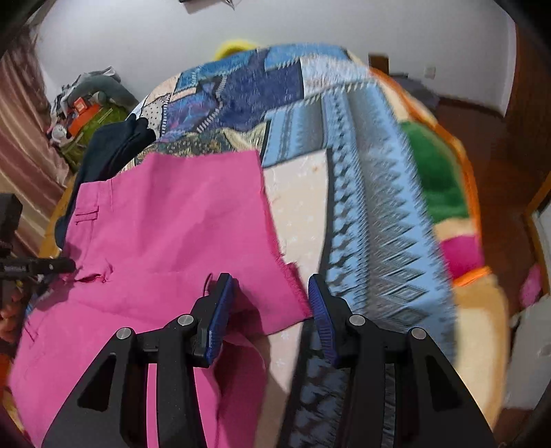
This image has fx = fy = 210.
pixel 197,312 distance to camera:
8.2 cm
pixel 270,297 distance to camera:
12.4 cm
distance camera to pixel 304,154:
23.5 cm
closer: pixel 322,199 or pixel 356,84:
Pixel 322,199
